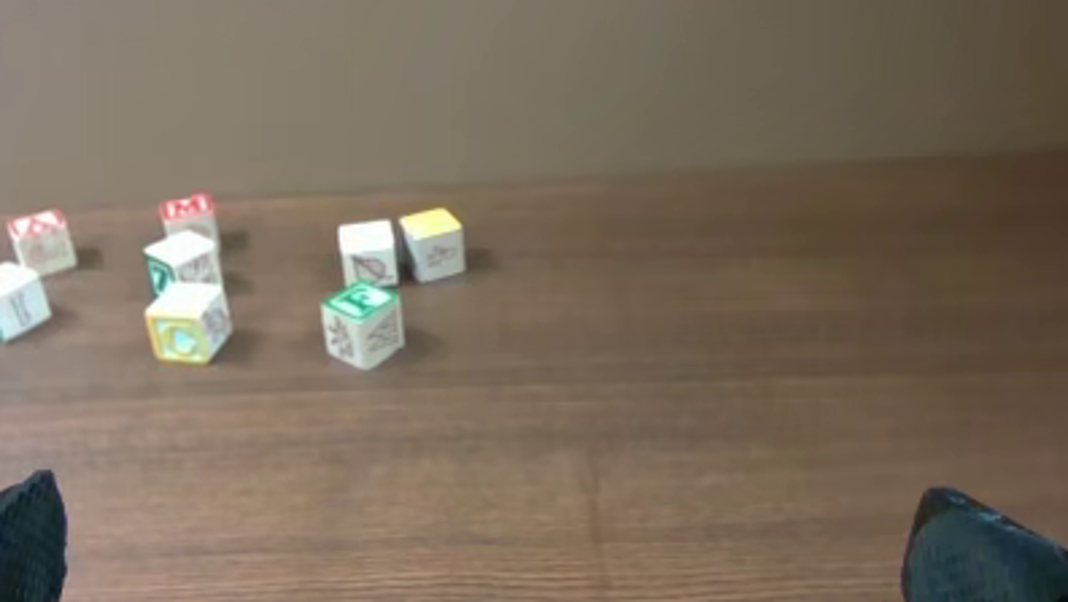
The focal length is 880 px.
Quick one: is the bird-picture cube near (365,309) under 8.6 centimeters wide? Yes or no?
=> yes
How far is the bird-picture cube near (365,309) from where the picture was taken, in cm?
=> 43.5
